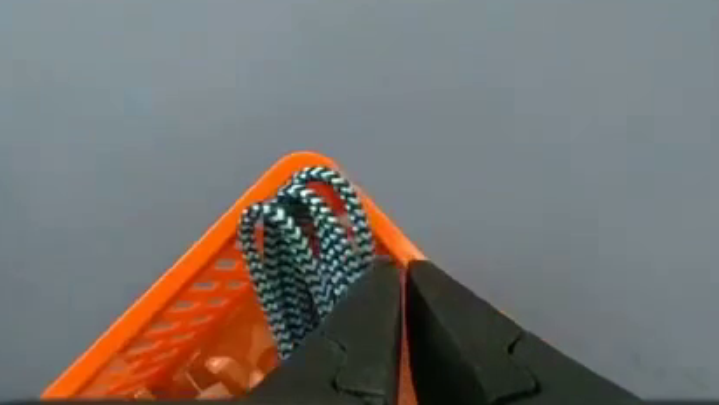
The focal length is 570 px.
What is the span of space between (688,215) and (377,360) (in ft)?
0.537

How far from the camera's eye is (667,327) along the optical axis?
18.9 centimetres

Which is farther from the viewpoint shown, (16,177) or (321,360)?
(16,177)

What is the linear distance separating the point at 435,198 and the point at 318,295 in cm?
8.2

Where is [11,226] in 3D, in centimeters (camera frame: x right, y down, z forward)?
(-11.0, 0.7, 17.7)

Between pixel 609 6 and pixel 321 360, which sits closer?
pixel 321 360

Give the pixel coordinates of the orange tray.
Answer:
(208, 308)

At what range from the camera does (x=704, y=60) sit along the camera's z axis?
189 millimetres

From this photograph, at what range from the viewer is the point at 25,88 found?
176 mm

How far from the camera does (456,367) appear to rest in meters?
0.072

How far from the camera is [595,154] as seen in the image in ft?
0.614

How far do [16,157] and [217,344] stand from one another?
87 mm

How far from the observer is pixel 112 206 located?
0.179 m

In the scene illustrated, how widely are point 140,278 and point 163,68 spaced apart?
6.7cm

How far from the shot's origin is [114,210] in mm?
179

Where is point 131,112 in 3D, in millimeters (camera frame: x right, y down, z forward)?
(-73, -29, 178)

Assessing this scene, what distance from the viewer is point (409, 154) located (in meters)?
0.184
